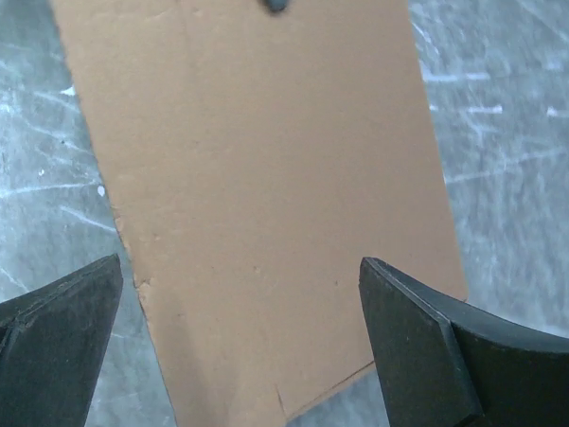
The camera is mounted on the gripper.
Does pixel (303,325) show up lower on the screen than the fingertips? Yes.
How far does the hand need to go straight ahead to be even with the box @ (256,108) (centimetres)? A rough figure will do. I'd say 12 cm.
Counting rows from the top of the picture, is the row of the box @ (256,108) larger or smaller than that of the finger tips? The row number is smaller for the box @ (256,108).
